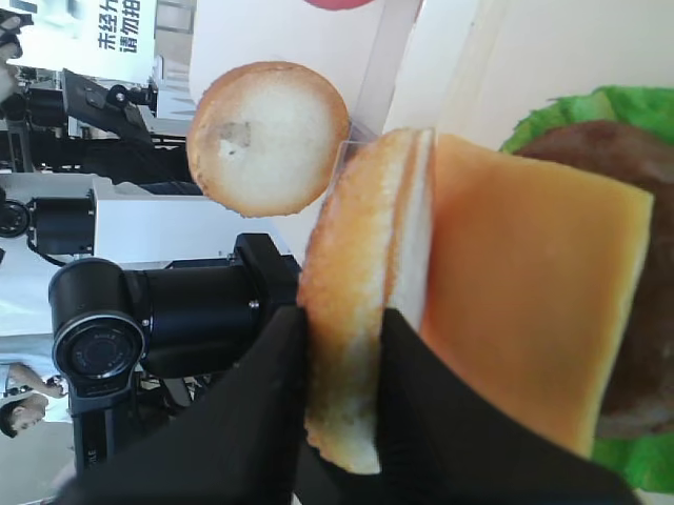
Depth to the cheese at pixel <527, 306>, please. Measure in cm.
14.8 cm
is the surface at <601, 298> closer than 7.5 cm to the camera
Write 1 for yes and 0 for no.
0
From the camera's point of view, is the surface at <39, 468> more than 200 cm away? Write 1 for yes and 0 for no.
1
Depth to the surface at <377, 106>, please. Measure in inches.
11.2 in
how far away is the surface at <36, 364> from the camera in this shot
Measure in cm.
308.8 cm
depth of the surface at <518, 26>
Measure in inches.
8.3 in
